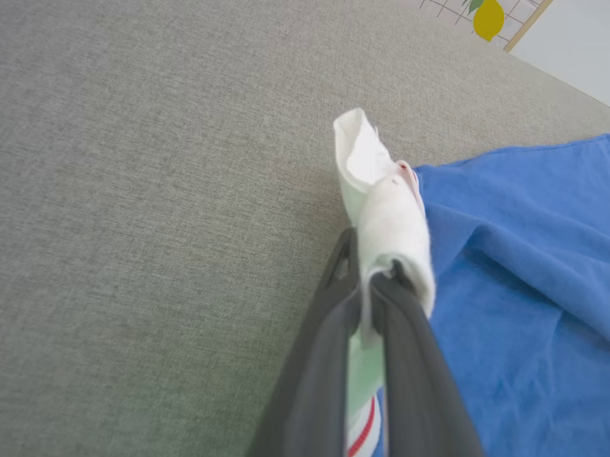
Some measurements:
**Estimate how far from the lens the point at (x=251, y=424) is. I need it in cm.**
13.2 cm

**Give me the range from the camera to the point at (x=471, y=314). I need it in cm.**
16.2 cm

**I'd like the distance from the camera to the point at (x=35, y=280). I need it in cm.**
13.4 cm

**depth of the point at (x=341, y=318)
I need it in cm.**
7.3 cm

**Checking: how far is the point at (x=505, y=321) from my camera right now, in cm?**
16.3 cm

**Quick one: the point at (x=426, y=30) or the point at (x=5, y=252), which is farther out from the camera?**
the point at (x=426, y=30)

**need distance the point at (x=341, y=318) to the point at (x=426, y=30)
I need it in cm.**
31.5 cm

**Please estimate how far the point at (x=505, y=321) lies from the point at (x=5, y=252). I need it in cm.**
22.6 cm

